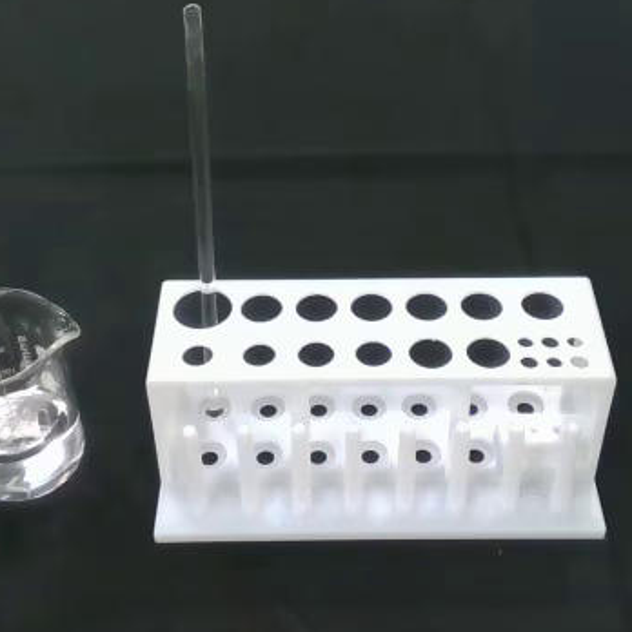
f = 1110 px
Could the gripper sweep through the whole right half of the photo and hit the pouring lip?
[A] no
[B] yes
A
Of two statements, 'the pouring lip is left of the centre' and 'the pouring lip is right of the centre', which is true, the second or the first?
[A] the first
[B] the second
A
